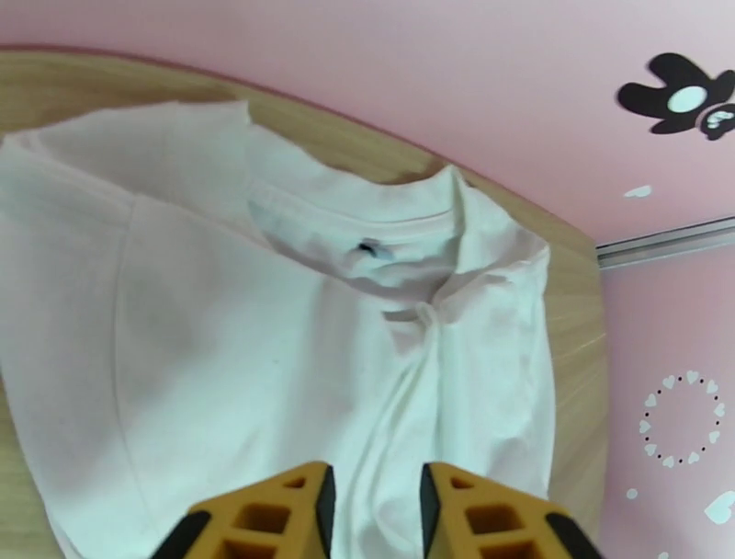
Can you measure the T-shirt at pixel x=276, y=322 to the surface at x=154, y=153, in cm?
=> 8.1 cm.
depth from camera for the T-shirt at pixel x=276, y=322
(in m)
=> 0.146 m.
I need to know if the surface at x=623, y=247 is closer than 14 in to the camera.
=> Nope.
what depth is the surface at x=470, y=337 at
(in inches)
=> 7.7 in.
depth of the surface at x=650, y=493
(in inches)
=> 17.7 in.
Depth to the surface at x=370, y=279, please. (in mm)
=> 184 mm.
